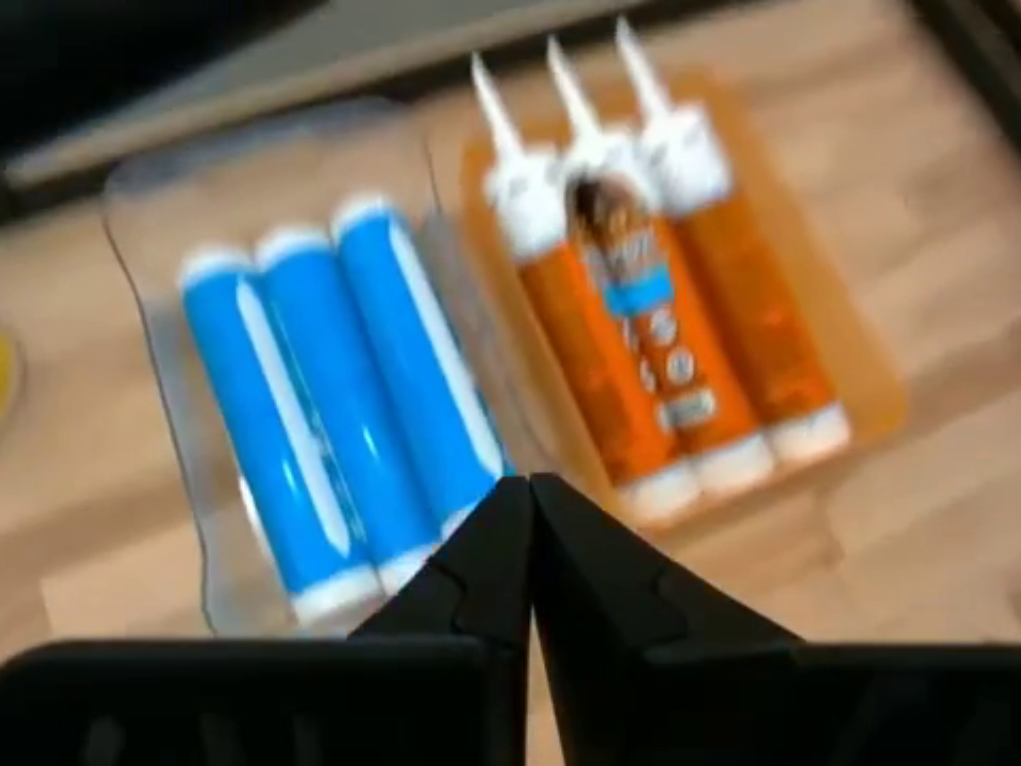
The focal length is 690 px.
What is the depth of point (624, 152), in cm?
38.6
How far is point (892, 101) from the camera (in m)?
0.519
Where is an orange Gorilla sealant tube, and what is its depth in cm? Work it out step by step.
Location: (651, 475)
Edge pixels: (530, 304), (592, 276)
Span in the image = √((592 - 530)² + (304 - 276)²) = 68 px
Actual span ≈ 3.8 cm
Depth = focal length · actual span / span in the image = 690 · 3.8 / 68 = 38.6 cm
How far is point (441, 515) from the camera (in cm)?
35.5
